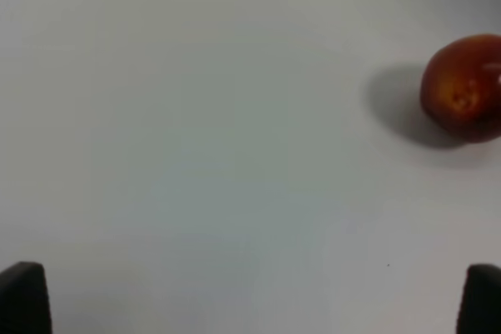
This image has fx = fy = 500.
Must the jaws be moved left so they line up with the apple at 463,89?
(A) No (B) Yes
(A) No
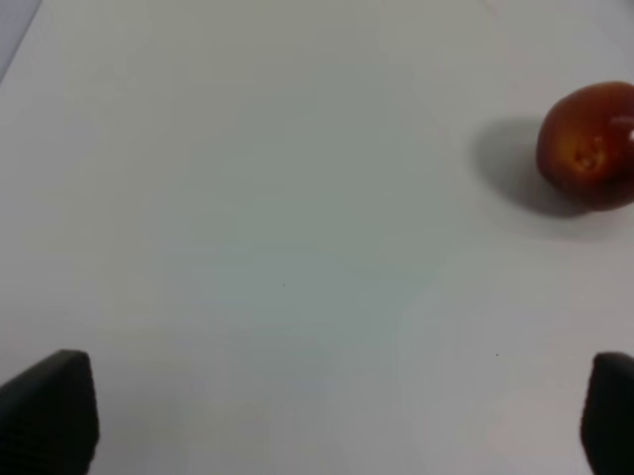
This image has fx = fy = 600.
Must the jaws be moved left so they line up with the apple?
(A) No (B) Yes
(A) No
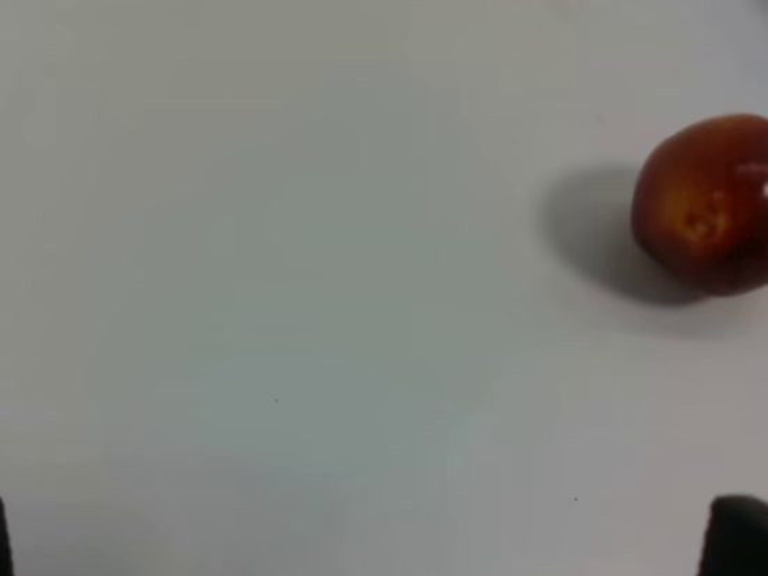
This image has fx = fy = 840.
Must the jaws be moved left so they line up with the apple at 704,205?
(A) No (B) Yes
(A) No
